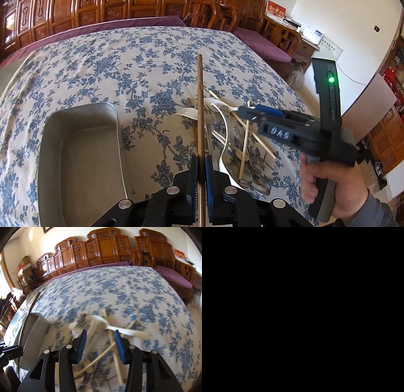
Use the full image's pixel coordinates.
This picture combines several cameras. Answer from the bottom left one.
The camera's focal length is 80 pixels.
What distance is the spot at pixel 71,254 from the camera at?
99.9 centimetres
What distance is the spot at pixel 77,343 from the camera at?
8.6 centimetres
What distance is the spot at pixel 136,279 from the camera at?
32.1 centimetres
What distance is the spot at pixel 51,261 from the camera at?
110.8 centimetres
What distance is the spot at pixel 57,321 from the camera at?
23.4 centimetres
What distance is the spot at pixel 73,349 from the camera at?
7.5 centimetres
